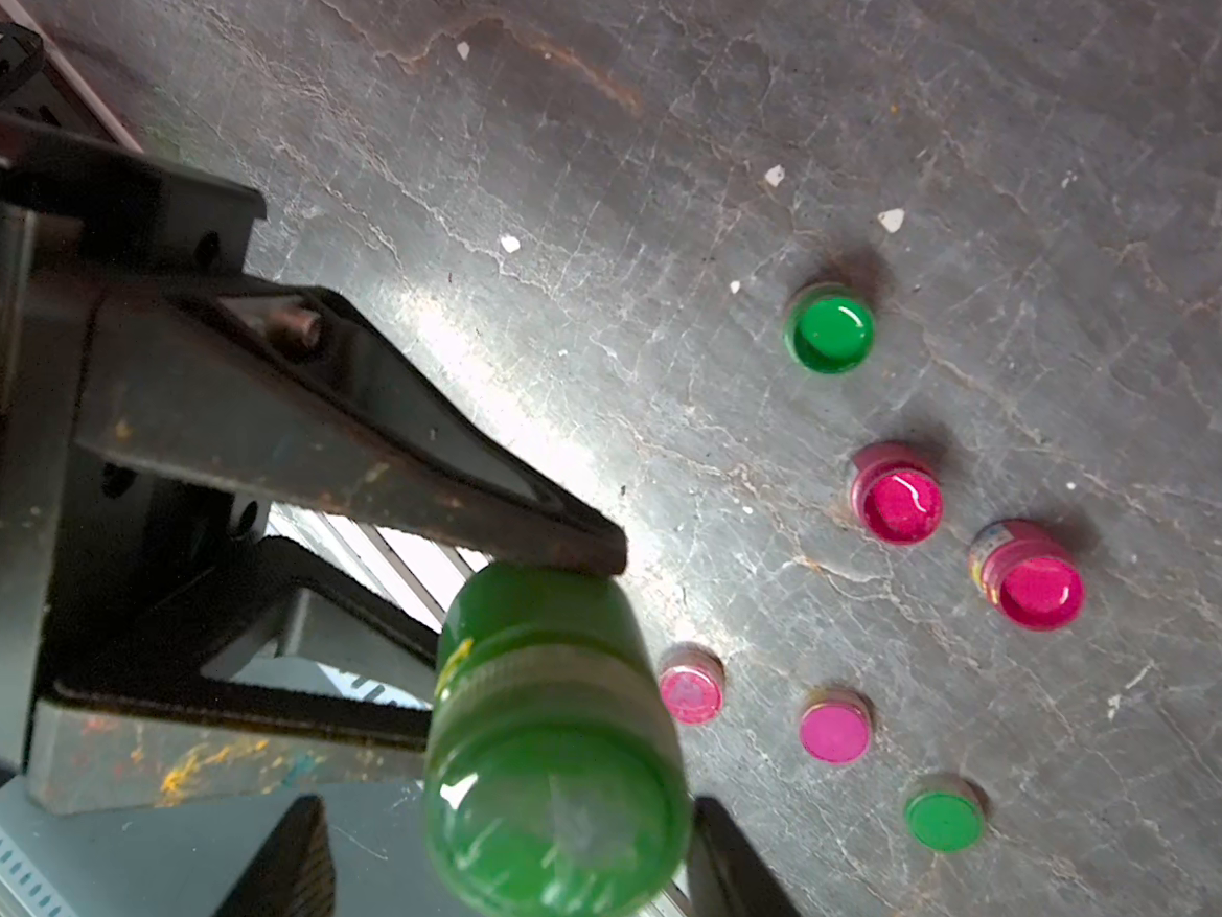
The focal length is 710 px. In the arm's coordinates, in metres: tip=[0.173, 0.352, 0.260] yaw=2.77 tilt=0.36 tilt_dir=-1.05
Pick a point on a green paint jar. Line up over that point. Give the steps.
Green paint jar: at (533, 633)
Spot straight below the gripper: (517, 846)
Gap right in the image ≈ 0.000 m
Gap up in the image ≈ 0.026 m
Image right, in the arm's axes = (cos(yaw), sin(yaw)) = (cos(2.77), sin(2.77)) = (-0.932, 0.363)
Image up, in the arm's axes = (-sin(yaw), cos(yaw)) = (-0.363, -0.932)
Move = gap right × image right + gap up × image up = 0.000 × (-0.932, 0.363) + 0.026 × (-0.363, -0.932) = (-0.009, -0.024) m
Target = tip + move = (0.173, 0.352) + (-0.009, -0.024) = (0.164, 0.328) m
Distance to move = √((-0.009)² + (-0.024)²) = 0.026 m
Already lined up (within 0.02 m)? 0.026 ≥ 0.02, so no
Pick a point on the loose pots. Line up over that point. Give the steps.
Loose pots: at (897, 499)
Spot straight below the gripper: (517, 846)
Gap right in the image ≈ 0.093 m
Gap up in the image ≈ -0.015 m (as if seen from straight overhead; perspective puts the point's pixel above the landing spot)
Image right, in the arm's axes = (cos(yaw), sin(yaw)) = (cos(2.77), sin(2.77)) = (-0.932, 0.363)
Image up, in the arm's axes = (-sin(yaw), cos(yaw)) = (-0.363, -0.932)
Move = gap right × image right + gap up × image up = 0.093 × (-0.932, 0.363) + (-0.015) × (-0.363, -0.932) = (-0.081, 0.048) m
Target = tip + move = (0.173, 0.352) + (-0.081, 0.048) = (0.092, 0.400) m
Distance to move = √((-0.081)² + 0.048²) = 0.094 m
Already lined up (within 0.02 m)? 0.094 ≥ 0.02, so no
